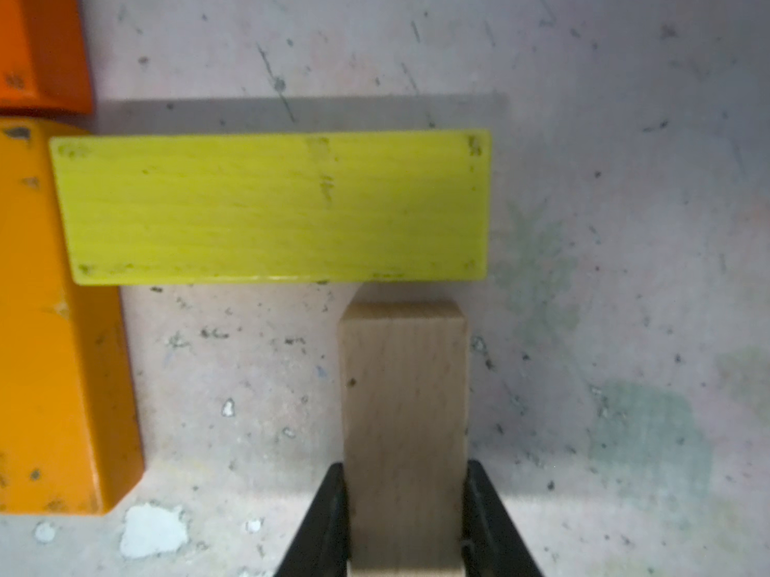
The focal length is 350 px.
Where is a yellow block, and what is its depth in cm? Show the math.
Location: (308, 205)
Opposite edges: (62, 211), (488, 204)
Size in pixels = √((488 - 62)² + (211 - 204)²) = 426 px
Physical size ≈ 8.9 cm
Depth = focal length · physical size / size in pixels = 350 · 8.9 / 426 = 7.3 cm
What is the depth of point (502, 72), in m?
0.080
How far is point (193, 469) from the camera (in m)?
0.101
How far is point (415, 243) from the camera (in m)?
0.075
